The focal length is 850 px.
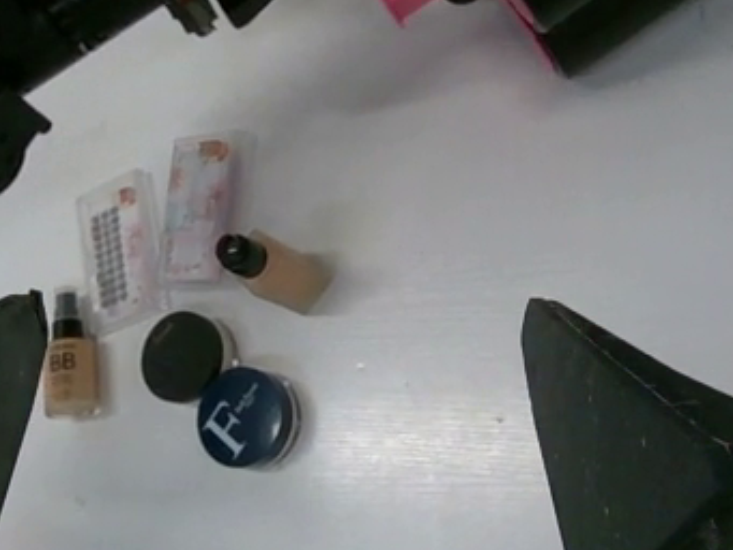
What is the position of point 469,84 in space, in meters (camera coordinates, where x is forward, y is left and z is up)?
(0.553, -0.067, 0.125)

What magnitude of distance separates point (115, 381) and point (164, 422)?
57 millimetres

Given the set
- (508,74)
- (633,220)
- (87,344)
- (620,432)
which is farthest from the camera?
(87,344)

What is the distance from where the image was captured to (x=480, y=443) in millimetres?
496

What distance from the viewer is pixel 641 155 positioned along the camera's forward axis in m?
0.495

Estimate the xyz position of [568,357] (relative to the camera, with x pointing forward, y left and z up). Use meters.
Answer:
(0.127, -0.029, -0.012)

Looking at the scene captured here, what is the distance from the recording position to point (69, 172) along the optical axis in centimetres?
68.7

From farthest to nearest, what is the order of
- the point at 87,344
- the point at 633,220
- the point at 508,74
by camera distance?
1. the point at 87,344
2. the point at 508,74
3. the point at 633,220

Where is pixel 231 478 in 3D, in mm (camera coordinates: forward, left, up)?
(558, 89, -132)

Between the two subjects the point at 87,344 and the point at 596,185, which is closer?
the point at 596,185

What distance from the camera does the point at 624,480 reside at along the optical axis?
105mm

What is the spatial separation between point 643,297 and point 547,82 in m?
0.148

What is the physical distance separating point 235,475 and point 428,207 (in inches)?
8.46

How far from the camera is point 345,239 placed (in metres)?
0.563

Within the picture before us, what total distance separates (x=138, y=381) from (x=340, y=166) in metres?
0.213

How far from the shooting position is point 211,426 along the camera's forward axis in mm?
543

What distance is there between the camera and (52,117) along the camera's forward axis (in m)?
0.713

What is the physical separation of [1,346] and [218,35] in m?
0.566

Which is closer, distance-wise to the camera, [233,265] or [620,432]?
[620,432]

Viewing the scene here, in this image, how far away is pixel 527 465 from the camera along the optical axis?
0.483 meters

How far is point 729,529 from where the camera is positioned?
8.0 cm

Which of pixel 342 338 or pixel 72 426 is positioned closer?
pixel 342 338

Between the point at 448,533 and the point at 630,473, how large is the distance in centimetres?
40.8
